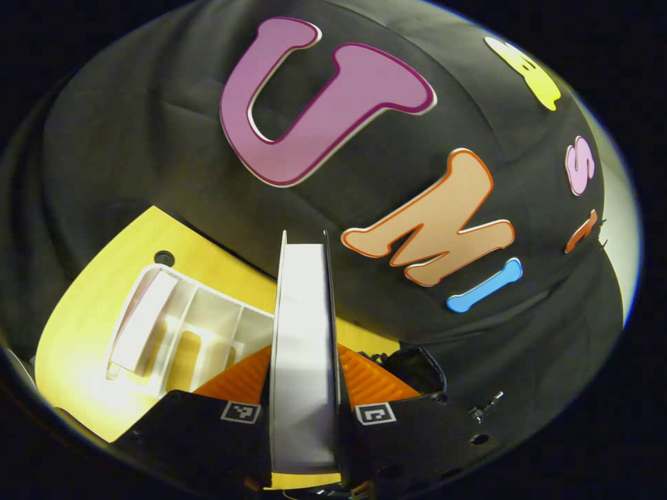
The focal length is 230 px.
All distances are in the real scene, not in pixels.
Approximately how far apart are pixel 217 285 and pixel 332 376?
0.51 meters

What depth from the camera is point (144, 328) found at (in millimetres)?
161

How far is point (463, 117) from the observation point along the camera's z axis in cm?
26.2

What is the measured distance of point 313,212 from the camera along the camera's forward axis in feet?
1.37

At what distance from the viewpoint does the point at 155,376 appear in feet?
0.81

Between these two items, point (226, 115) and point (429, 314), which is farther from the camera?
point (429, 314)

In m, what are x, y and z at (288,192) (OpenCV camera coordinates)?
(-0.080, -0.120, 0.390)

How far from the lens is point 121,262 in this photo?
0.33 m

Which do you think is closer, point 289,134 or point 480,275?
point 289,134

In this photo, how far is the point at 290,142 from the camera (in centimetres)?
27.9

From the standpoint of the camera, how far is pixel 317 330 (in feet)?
0.38

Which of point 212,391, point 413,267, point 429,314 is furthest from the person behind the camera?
point 429,314

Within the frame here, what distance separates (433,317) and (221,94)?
90.7cm

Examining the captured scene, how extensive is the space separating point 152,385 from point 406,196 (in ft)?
2.02

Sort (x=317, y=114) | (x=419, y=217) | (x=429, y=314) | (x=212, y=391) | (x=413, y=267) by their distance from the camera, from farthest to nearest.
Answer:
(x=429, y=314) → (x=413, y=267) → (x=419, y=217) → (x=317, y=114) → (x=212, y=391)

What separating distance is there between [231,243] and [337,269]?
281 millimetres

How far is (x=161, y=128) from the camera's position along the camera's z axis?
275mm

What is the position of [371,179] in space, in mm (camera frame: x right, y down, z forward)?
(67, -136, 359)

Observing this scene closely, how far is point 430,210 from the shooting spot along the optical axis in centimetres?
38.5

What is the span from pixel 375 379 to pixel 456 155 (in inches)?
15.15

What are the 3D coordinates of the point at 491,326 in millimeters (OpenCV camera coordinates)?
(704, 365, 738)

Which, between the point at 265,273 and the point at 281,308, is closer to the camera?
the point at 281,308

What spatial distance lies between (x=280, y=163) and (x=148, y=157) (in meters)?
0.32
